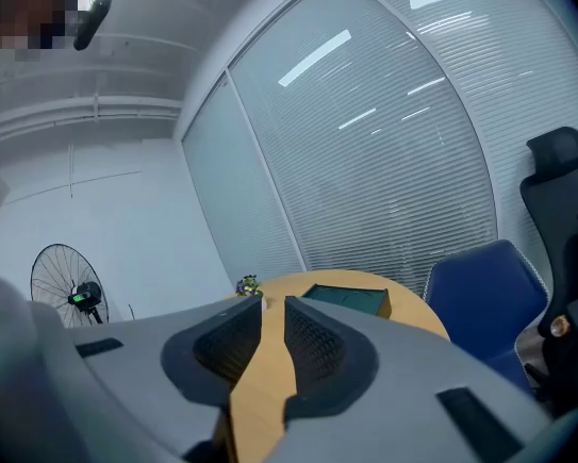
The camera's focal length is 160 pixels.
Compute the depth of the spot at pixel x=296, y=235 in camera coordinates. ~1066 millimetres
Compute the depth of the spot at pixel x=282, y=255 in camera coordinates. ~1190 millimetres
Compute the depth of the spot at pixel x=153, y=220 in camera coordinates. ~1415 millimetres
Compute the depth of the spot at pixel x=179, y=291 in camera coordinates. ~1463 millimetres
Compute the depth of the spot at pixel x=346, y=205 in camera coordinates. ~816 millimetres
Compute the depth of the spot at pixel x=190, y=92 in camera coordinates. ~1223 millimetres
